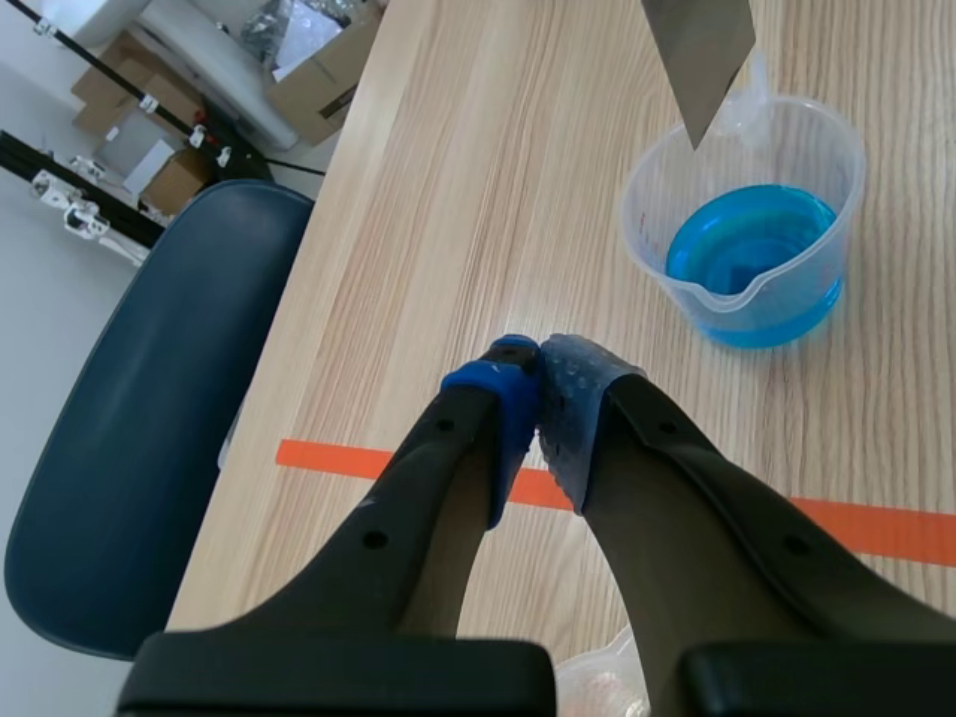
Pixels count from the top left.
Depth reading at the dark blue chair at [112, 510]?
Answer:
It's 19.6 inches away.
